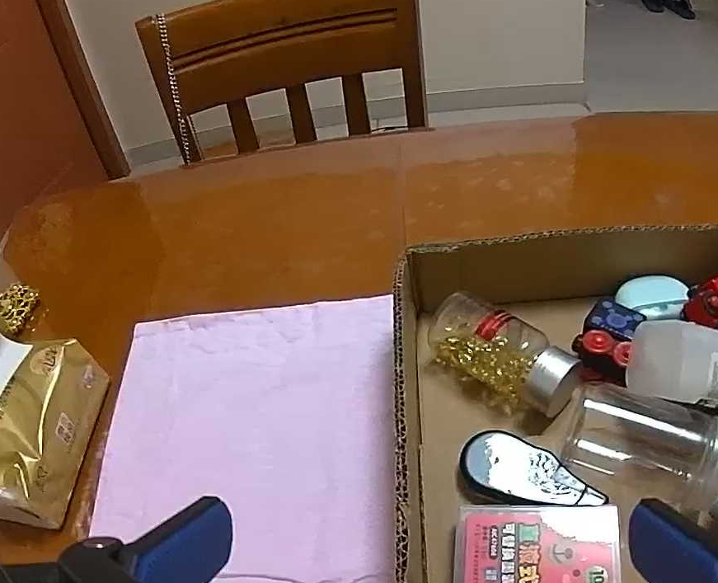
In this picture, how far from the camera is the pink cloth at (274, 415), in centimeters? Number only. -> 42
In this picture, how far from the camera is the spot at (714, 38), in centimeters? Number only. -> 255
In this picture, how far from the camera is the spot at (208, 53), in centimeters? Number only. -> 80
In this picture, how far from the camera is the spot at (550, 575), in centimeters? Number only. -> 27
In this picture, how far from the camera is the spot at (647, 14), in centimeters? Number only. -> 282
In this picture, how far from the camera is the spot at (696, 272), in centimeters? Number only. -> 41
